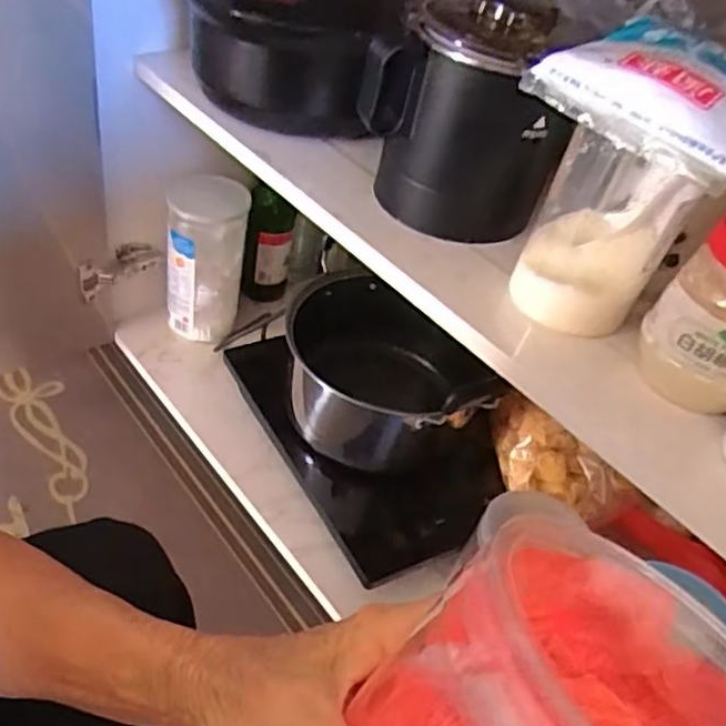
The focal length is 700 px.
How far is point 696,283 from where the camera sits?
46.5cm

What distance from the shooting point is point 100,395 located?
950mm

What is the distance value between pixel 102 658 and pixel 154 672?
0.025m

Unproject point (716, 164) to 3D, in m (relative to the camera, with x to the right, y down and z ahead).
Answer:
(0.169, -0.096, 0.383)

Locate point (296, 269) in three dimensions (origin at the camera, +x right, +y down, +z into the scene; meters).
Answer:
(-0.099, -0.131, 1.004)

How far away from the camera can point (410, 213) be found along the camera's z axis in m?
0.591

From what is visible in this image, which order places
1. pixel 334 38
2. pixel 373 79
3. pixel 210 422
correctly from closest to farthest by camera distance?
pixel 373 79 → pixel 334 38 → pixel 210 422

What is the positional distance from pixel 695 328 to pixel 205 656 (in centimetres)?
34.7

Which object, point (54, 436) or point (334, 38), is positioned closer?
point (334, 38)

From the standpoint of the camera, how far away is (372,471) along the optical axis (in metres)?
0.771

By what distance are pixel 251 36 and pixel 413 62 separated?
6.09 inches

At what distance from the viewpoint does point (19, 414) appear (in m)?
0.899

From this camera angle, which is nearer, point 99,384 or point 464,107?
point 464,107

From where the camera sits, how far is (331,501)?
2.612 ft

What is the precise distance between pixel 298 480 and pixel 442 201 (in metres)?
0.382

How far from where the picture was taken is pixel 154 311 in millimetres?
985

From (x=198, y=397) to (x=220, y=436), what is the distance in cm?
6.9

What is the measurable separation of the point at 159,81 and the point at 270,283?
35.0 cm

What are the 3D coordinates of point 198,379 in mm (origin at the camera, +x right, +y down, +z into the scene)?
(-222, 22, 913)

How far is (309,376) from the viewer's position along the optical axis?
0.706 metres

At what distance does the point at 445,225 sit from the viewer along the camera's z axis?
1.922 feet

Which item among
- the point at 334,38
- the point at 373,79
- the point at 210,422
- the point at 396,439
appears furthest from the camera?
the point at 210,422

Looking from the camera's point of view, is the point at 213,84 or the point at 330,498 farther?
the point at 330,498
